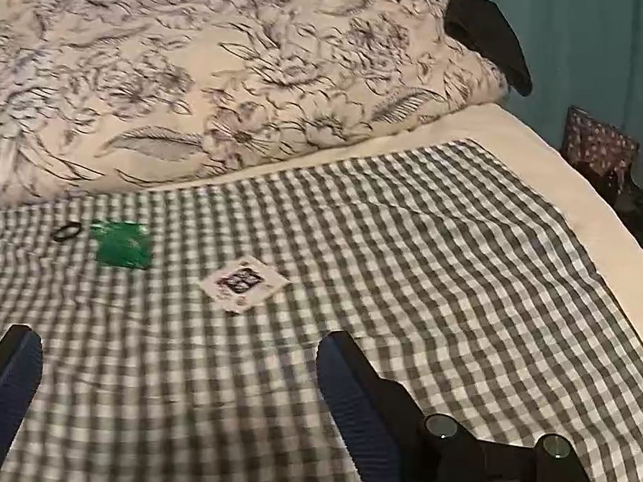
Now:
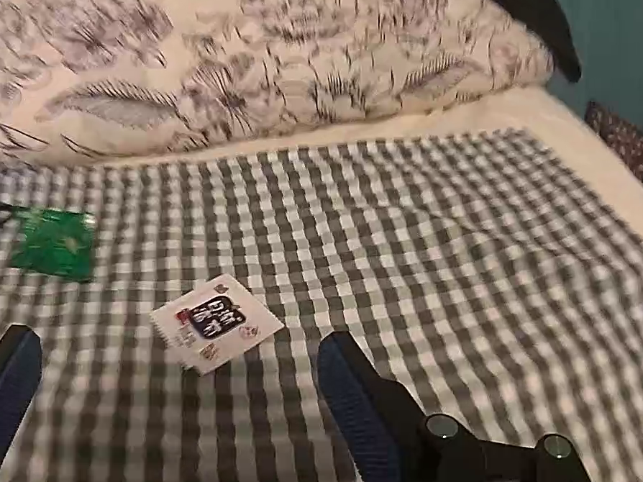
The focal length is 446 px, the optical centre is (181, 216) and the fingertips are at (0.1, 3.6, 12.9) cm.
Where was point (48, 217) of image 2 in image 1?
[113, 227]
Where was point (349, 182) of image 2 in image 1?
[331, 190]
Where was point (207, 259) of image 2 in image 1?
[233, 247]
